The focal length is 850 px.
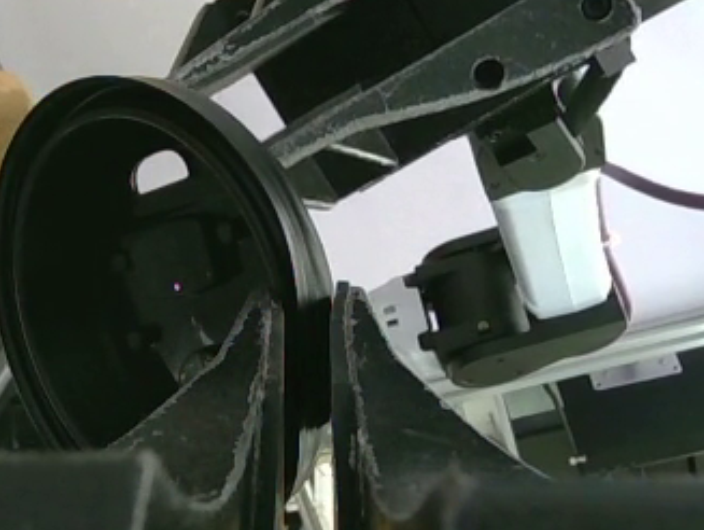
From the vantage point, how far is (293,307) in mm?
134

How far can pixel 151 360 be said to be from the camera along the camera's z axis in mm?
188

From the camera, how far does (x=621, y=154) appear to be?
0.889 meters

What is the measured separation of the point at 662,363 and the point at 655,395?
0.045 m

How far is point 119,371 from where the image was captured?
0.189 m

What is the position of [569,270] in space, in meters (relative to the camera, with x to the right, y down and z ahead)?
(0.129, 0.003, 0.511)

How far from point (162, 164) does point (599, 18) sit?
0.113 metres

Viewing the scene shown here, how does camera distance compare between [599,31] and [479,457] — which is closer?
[479,457]

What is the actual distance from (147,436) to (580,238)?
1.402 feet

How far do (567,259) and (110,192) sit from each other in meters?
0.366

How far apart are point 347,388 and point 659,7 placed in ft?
0.940

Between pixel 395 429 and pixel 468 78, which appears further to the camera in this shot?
pixel 468 78

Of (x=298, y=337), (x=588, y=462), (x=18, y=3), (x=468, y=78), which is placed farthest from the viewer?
(x=588, y=462)

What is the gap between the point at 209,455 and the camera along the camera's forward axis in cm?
7.8

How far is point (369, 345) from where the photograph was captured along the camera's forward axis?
0.368 feet

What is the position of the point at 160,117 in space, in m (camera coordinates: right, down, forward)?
(-0.034, -0.027, 0.149)

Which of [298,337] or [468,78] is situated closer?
[298,337]

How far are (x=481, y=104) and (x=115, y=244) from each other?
0.342ft

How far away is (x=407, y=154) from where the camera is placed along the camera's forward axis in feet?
0.801

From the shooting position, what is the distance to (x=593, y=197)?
0.444 m

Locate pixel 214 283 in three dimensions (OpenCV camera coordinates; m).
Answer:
(-0.028, 0.004, 0.170)

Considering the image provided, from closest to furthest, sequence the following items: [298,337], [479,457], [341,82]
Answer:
1. [479,457]
2. [298,337]
3. [341,82]

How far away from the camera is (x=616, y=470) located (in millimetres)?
1091
